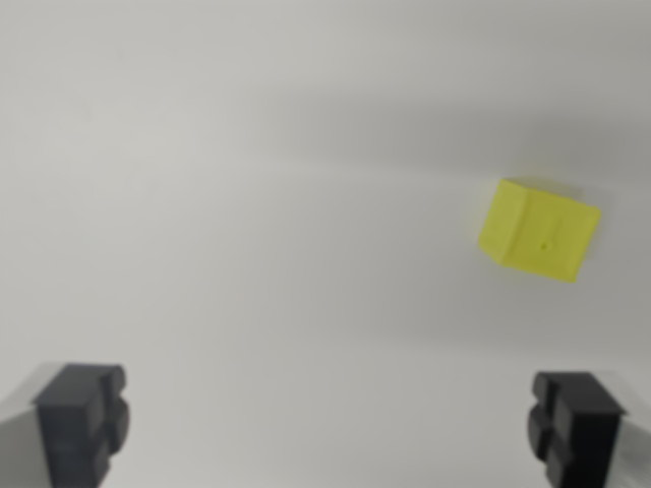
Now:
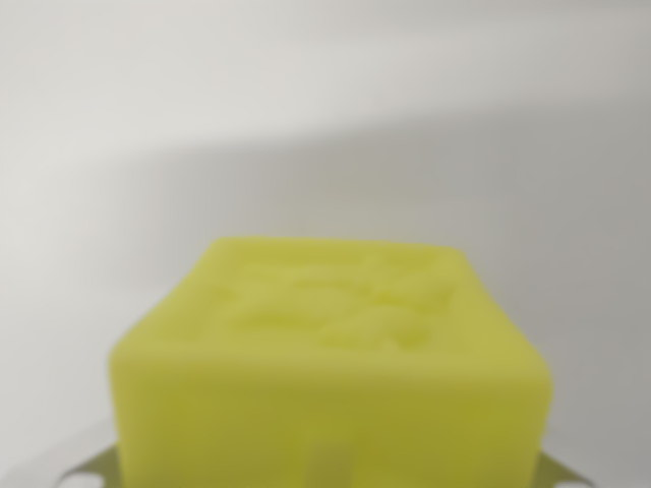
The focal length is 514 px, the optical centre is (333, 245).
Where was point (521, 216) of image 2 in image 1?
[598, 202]
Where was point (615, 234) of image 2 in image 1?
[629, 217]
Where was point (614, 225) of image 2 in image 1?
[630, 213]
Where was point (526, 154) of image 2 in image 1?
[606, 179]
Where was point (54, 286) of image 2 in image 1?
[417, 191]
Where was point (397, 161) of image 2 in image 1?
[560, 172]
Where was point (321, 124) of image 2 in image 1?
[538, 152]
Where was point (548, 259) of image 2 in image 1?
[604, 221]
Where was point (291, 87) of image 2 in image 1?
[532, 137]
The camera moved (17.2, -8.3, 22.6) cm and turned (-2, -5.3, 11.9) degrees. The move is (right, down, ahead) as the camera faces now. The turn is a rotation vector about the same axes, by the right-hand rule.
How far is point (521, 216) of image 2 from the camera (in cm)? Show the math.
In image 1: (598, 202)
Lens distortion: small
Without the rotation = (598, 202) rotated by (2, 5.3, -11.9) degrees = (645, 119)
Shift in x = 645 - 521 = 124 px
Pixels from centre = 645 - 333 = 312 px
Depth = (focal length * move right - pixels from centre * move ahead) / shift = (514 * 17.2 - 312 * 22.6) / 124 = (8840.8 - 7051.2) / 124 = 1789.6 / 124 = 14.4 cm
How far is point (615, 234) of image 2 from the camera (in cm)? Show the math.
In image 1: (629, 217)
Lens distortion: small
Without the rotation = (629, 217) rotated by (2, 5.3, -11.9) degrees = (682, 127)
Shift in y = 127 - 234 = -107 px
Pixels from centre = 127 - 245 = -118 px
Depth = (focal length * move down - pixels from centre * move ahead) / shift = (514 * (-8.3) - (-118) * 22.6) / (-107) = (-4266.2 - (-2666.8)) / (-107) = -1599.4 / (-107) = 14.9 cm
